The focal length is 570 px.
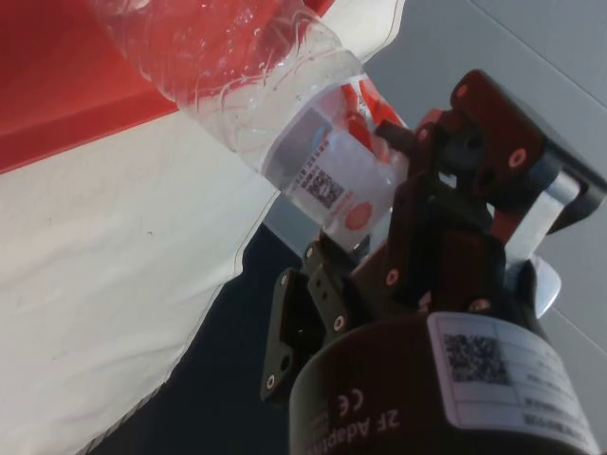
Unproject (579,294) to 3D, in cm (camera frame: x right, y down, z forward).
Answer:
(53.3, 11.0, 113.0)

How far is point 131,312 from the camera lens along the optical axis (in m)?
0.637

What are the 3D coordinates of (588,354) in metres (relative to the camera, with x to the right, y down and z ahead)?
(0.578, 0.239, 1.189)

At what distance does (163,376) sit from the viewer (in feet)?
3.558

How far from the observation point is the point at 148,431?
1.123 metres

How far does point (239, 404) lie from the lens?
47.54 inches

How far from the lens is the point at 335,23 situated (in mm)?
506

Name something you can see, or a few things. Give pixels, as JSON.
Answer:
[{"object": "label", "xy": [327, 181]}]

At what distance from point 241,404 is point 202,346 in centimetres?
14.7

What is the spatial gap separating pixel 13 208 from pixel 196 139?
6.37 inches

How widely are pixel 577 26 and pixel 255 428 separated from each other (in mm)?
948

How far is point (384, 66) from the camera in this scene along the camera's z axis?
3.688ft

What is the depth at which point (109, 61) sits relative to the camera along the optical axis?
292 mm

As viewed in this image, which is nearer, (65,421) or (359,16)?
(359,16)

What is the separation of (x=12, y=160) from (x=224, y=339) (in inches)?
40.50

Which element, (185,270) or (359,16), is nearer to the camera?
(359,16)

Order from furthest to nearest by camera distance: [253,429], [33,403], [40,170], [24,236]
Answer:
1. [253,429]
2. [33,403]
3. [24,236]
4. [40,170]

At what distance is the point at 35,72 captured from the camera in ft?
0.846
